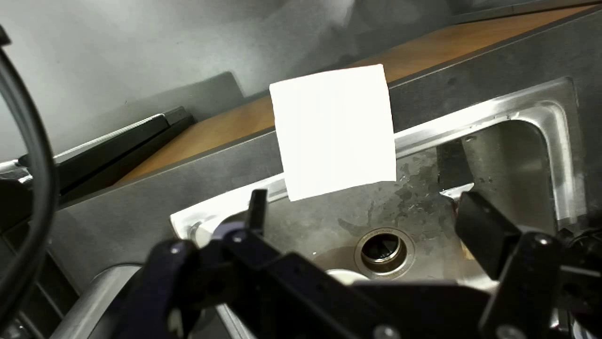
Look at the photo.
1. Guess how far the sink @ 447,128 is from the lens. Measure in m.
0.434
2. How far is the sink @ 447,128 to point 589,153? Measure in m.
0.194
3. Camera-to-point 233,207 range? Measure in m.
0.469
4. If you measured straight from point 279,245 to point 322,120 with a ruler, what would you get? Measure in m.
0.301
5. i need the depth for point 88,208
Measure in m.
0.467
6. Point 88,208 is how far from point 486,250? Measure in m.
0.490
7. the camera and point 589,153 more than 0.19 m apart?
Yes
